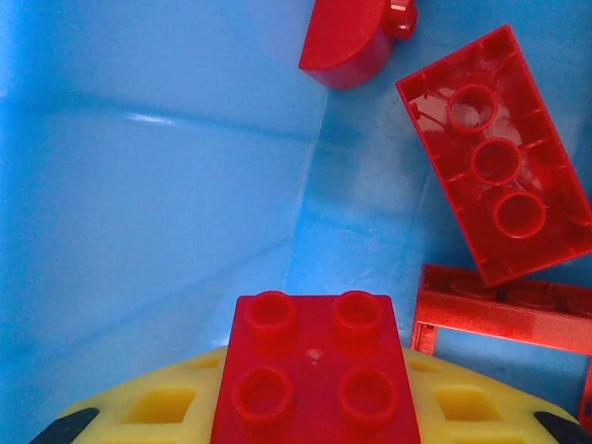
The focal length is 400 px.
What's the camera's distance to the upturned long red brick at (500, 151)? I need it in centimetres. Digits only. 10.7
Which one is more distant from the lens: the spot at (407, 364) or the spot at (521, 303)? spot at (521, 303)
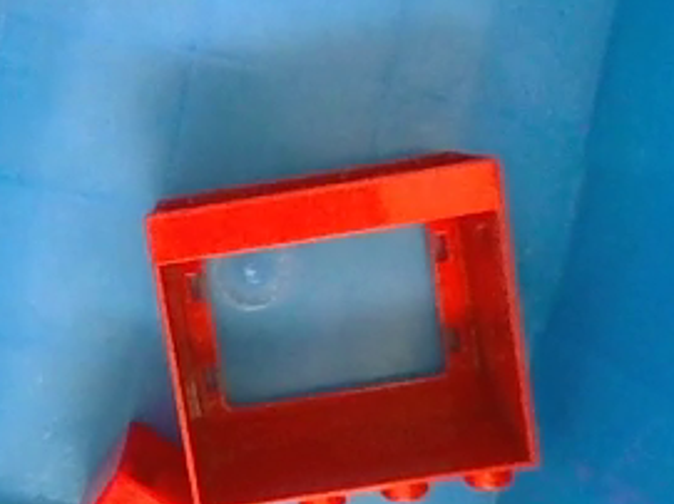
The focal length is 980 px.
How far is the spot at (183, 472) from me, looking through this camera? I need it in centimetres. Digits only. 19.4
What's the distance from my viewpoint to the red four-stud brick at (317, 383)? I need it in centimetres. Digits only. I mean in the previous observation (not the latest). 5.8
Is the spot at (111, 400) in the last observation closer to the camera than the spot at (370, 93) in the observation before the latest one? no
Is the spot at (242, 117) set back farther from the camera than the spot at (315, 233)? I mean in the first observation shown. no
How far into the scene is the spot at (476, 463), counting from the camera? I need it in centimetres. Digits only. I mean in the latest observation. 19.0
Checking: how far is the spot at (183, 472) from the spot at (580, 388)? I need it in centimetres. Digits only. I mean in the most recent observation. 7.9
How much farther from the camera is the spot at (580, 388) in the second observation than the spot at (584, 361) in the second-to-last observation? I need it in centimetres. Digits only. 7.5
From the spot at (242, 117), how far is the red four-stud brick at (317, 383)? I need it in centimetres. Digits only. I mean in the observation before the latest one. 6.4
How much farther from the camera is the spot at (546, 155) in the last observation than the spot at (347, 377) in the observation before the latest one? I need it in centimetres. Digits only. 15.5
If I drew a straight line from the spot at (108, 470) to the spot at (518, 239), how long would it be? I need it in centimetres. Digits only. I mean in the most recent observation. 9.7
